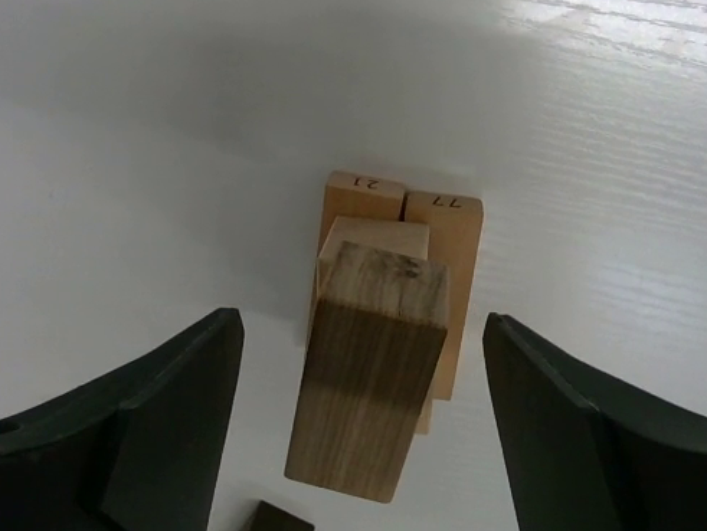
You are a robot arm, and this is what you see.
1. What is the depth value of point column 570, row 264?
0.187 m
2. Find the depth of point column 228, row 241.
0.204 m
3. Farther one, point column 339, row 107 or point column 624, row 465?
point column 339, row 107
